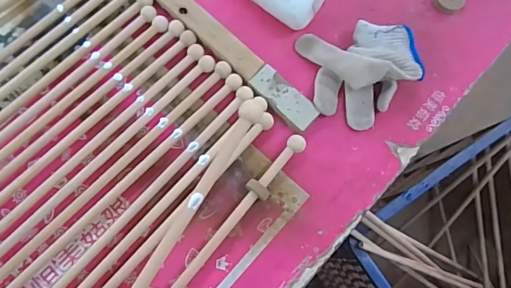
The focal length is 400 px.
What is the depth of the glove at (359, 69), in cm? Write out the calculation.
Endpoints: (313, 103), (422, 65)
Actual size ≈ 12.7 cm
Size in pixels = √((422 − 313)² + (103 − 65)²) = 115 px
Depth = focal length × actual size ÷ size in pixels = 400 × 12.7 ÷ 115 = 44.2 cm
